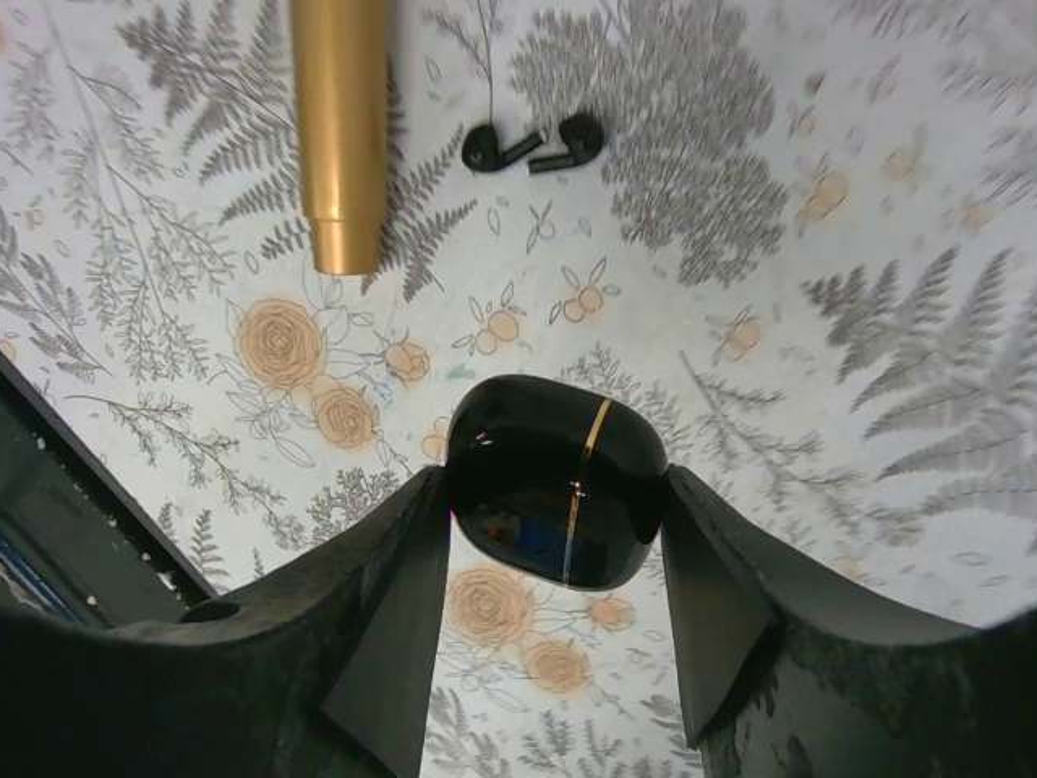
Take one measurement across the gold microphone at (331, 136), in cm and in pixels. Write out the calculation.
Physical size ≈ 2.9 cm
Opposite edges: (300, 136), (384, 136)
Apparent size = 384 − 300 = 84 px
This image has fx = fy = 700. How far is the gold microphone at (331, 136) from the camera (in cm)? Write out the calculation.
Depth = focal length × physical size / apparent size = 700 × 2.9 / 84 = 24.2 cm
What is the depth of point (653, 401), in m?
0.281
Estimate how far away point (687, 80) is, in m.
0.250
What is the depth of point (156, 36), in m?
0.274
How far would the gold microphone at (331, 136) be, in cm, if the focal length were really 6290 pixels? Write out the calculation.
Depth = focal length × physical size / apparent size = 6290 × 2.9 / 84 = 217.2 cm
